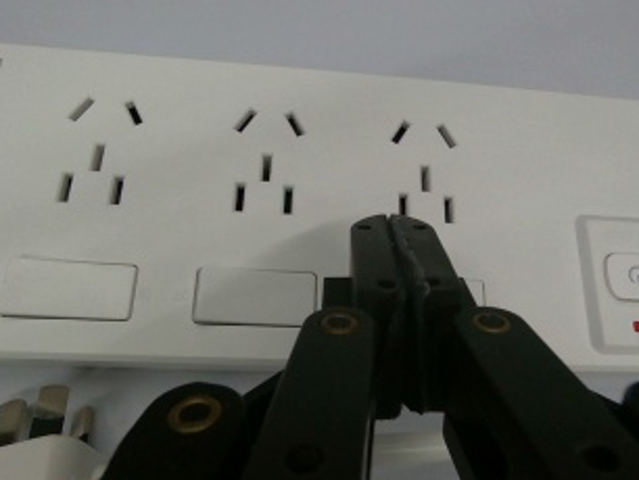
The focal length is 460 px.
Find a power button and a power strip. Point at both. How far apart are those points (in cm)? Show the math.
Power button: at (637, 276), depth: about 12.3 cm
Power strip: at (147, 188), depth: about 11.8 cm
Gap across the image: about 13.4 cm
Depth gap = 12.3 - 11.8 = 0.5 cm
Straight-line distance = sqrt(gap across the image^2 + depth gap^2) = sqrt(13.4^2 + 0.5^2) = 13.4 cm
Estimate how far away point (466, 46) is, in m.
0.174
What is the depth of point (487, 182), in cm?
13.0
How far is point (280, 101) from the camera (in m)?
0.130
